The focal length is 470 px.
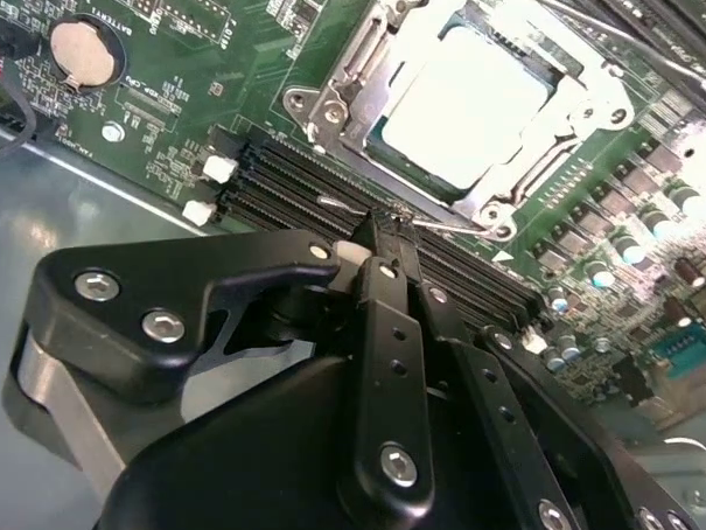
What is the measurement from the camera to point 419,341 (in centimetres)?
9.4

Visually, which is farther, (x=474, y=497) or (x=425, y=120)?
(x=425, y=120)

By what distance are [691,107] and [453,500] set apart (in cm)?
15.6

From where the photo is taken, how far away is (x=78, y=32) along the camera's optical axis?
14.3 centimetres

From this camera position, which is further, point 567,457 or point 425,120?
point 425,120

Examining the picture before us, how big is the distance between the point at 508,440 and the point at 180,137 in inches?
5.85

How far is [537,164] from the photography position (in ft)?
0.530

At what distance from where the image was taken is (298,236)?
11.2 centimetres

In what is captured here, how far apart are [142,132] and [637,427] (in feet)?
0.821

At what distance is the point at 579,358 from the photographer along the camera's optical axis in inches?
8.90

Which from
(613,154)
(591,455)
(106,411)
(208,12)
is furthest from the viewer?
(613,154)

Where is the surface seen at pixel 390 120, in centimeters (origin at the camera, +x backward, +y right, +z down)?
(-15.3, 1.2, -4.8)

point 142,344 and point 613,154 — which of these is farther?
point 613,154

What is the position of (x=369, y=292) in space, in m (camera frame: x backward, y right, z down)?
(-0.106, 0.004, 0.006)

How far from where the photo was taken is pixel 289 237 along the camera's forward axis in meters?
0.110

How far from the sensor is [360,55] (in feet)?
0.470

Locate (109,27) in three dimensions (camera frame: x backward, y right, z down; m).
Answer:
(-0.147, -0.079, -0.077)

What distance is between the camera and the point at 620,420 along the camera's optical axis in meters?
0.226

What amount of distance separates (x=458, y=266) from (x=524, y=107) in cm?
6.9

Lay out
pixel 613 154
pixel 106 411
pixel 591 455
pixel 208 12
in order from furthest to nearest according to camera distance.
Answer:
pixel 613 154 > pixel 208 12 > pixel 591 455 > pixel 106 411

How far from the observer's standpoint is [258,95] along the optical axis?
15.8 centimetres

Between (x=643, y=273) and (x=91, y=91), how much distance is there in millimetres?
223

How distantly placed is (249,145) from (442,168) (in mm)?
67
